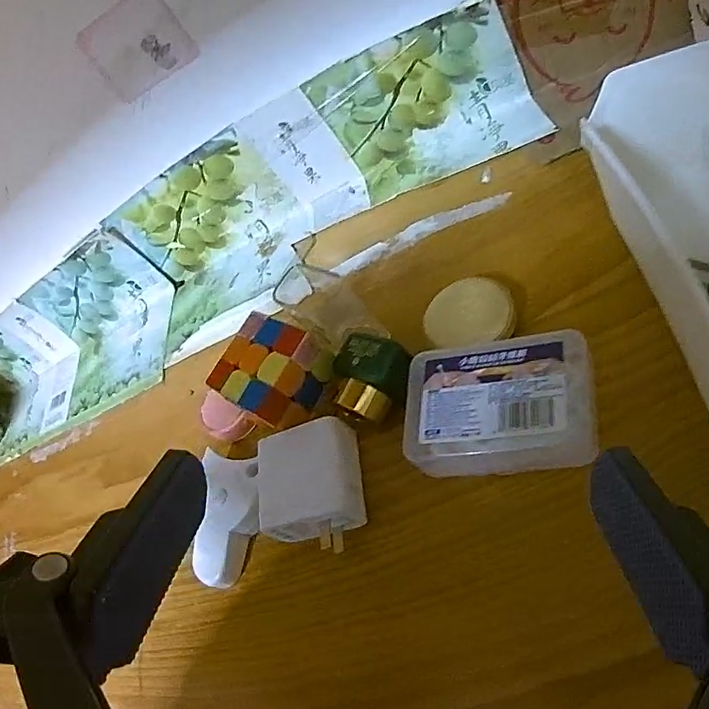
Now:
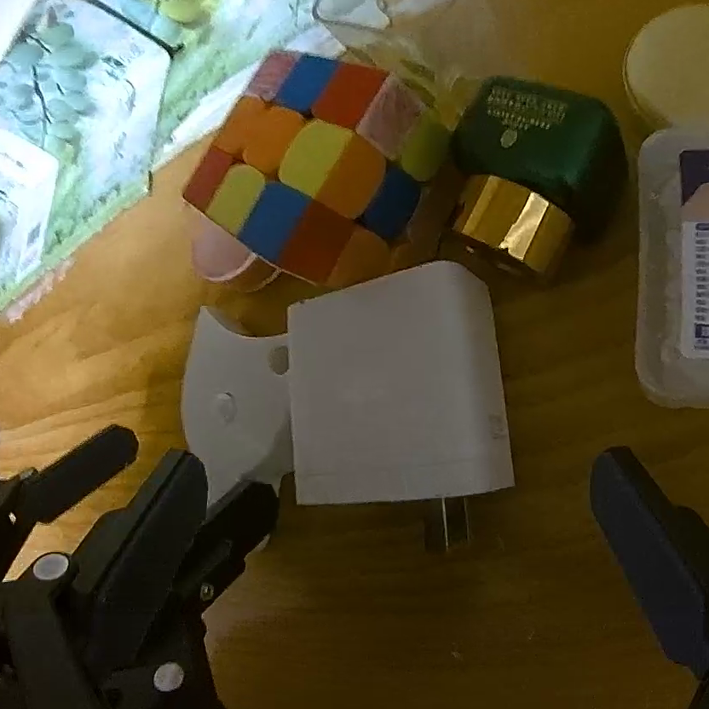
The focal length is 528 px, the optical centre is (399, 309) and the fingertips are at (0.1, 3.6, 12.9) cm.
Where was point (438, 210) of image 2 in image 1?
[329, 394]
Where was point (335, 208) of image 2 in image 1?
[282, 391]
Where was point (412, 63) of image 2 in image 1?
[317, 326]
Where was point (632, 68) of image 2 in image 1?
[425, 318]
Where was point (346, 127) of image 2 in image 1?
[287, 356]
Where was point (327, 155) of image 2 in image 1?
[278, 368]
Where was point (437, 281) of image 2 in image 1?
[324, 425]
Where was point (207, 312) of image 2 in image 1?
[210, 450]
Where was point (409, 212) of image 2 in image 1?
[317, 395]
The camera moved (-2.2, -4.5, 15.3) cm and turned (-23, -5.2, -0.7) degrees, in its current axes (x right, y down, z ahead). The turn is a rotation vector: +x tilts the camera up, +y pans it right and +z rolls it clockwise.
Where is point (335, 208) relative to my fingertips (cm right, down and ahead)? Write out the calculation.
Same point in image 1: (282, 391)
Lens distortion: too large to triangulate
Estimated depth ≈ 12.3 cm
Right of the camera = (x - centre x) * depth / focal length = (335 - 399) * 12.3 / 528 = -1.5 cm
Down from the camera = (y - centre y) * depth / focal length = (208 - 309) * 12.3 / 528 = -2.4 cm
From the fingertips = (right, down, depth) - fingertips = (-1.5, -2.4, 12.3) - (0.1, 3.6, 12.9) = (-1.6, -6.0, -0.6) cm
Between the fingers? no
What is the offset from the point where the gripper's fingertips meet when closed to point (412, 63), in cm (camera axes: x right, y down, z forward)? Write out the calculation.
Same point in image 1: (317, 326)
Lens distortion: significant, but it mostly cancels in the depth
Corrected for the turn = (317, 326) rotated by (23, 5.2, 0.7) degrees = (363, 105)
Disparity in x = 363 - 412 = -49 px
Pixels from centre = 363 - 399 = -36 px
Depth = (focal length * move right - pixels from centre * move ahead) / disparity = (528 * (-2.2) - (-36) * 15.3) / (-49) = (-1161.6 - (-550.8)) / (-49) = -610.8 / (-49) = 12.5 cm
Right of the camera ≈ 0.3 cm
Down from the camera ≈ -6.4 cm
From the fingertips = (right, down, depth) - fingertips = (0.3, -6.4, 12.5) - (0.1, 3.6, 12.9) = (0.2, -10.0, -0.4) cm
Between the fingers? no
